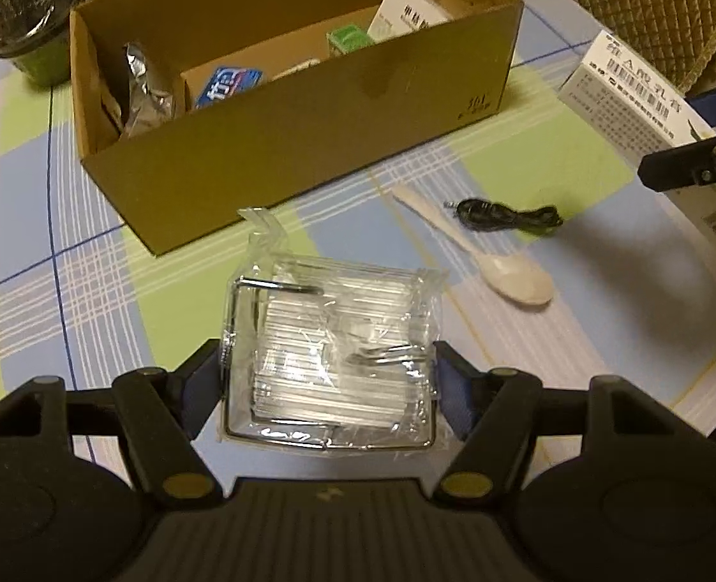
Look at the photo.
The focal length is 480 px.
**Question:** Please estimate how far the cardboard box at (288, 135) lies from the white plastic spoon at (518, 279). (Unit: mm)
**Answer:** About 196 mm

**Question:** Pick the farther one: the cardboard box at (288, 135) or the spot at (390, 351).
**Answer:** The cardboard box at (288, 135)

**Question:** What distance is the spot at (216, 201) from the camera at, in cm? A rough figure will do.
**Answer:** About 34 cm

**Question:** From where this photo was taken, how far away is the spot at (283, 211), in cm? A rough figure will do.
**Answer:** About 38 cm

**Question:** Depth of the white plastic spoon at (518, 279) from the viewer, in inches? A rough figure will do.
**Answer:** About 13 in

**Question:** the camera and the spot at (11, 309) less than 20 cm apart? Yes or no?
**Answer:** No

